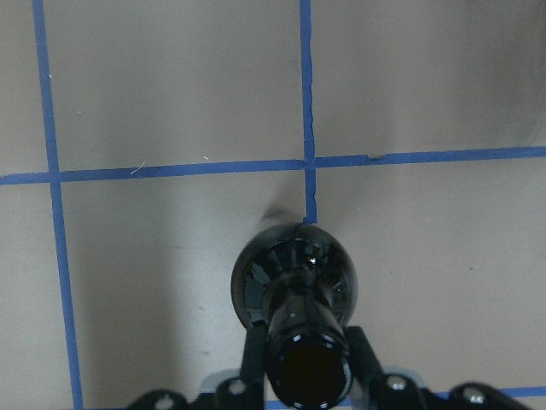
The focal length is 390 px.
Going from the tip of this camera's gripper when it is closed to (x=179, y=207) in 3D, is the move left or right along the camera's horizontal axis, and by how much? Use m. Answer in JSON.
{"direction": "left", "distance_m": 0.105}

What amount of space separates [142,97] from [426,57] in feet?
0.862

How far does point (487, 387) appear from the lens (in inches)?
4.20

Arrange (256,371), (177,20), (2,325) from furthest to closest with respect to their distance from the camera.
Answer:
(2,325) > (177,20) > (256,371)

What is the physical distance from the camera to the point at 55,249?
14.97 inches

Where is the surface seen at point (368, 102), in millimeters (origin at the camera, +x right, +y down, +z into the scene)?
(84, -92, 365)

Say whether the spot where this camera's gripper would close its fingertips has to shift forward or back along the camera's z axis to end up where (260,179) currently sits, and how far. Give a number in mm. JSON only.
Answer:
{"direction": "forward", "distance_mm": 213}

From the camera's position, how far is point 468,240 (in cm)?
37.9

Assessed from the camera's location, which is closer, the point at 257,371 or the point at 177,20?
the point at 257,371

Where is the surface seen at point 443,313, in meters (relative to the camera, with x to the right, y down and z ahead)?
(0.162, 0.108, 0.387)

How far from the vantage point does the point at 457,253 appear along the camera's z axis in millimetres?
380

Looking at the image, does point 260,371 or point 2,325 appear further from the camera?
point 2,325

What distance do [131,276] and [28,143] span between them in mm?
157

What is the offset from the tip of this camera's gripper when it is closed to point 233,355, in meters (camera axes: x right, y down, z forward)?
(-0.055, 0.092, 0.232)

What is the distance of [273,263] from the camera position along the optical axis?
222 millimetres

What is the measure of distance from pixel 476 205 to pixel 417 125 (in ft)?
0.314

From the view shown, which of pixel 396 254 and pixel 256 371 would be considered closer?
pixel 256 371

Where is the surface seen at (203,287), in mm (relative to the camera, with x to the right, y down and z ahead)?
(-73, 83, 384)

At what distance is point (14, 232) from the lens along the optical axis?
1.242ft

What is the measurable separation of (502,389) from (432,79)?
0.315 metres

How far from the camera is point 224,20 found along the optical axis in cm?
35.7

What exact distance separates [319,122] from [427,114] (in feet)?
0.330

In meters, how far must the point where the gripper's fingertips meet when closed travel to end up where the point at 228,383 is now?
0.053

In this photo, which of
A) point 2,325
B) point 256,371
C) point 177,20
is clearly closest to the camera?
point 256,371

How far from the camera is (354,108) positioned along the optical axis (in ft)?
1.198

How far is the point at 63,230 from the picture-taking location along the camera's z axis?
378 millimetres

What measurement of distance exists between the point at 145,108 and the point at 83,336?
0.232m
